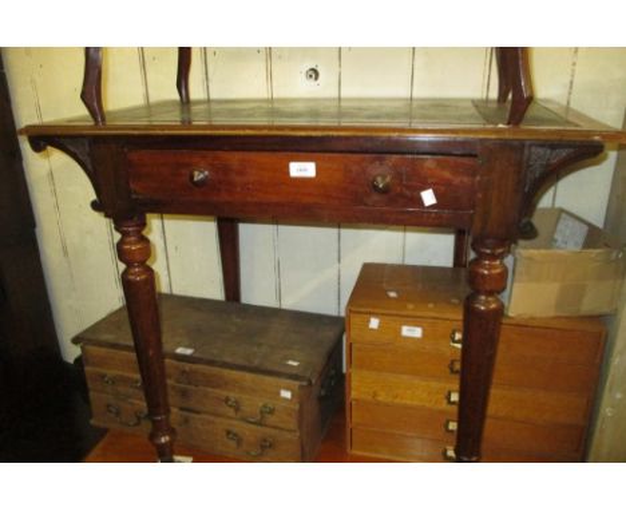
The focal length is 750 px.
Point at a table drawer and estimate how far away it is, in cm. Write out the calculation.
Pixel: (304, 179)
Opposite edges: (130, 174), (472, 185)
Span in the image = √((472 - 130)² + (185 - 174)²) = 342 px
Physical span ≈ 50.8 cm
Distance = focal length × physical span / span in the image = 750 × 50.8 / 342 = 111.4 cm
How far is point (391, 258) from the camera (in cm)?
161.5
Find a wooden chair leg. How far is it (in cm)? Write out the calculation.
Pixel: (514, 82)
Opposite edges: (511, 48), (518, 123)
Span in the image = √((518 - 511)² + (123 - 48)²) = 75 px
Physical span ≈ 10.3 cm
Distance = focal length × physical span / span in the image = 750 × 10.3 / 75 = 103.0 cm
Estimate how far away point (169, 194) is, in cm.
118.3
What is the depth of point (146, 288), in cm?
127.6
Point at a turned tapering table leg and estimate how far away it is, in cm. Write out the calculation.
Pixel: (145, 331)
Opposite edges: (129, 221), (166, 459)
Span in the image = √((166 - 129)² + (459 - 221)²) = 241 px
Physical span ≈ 41.6 cm
Distance = focal length × physical span / span in the image = 750 × 41.6 / 241 = 129.5 cm
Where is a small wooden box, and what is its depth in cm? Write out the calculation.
Pixel: (225, 377)
Opposite edges: (86, 364), (340, 388)
Span in the image = √((340 - 86)² + (388 - 364)²) = 255 px
Physical span ≈ 50.4 cm
Distance = focal length × physical span / span in the image = 750 × 50.4 / 255 = 148.2 cm
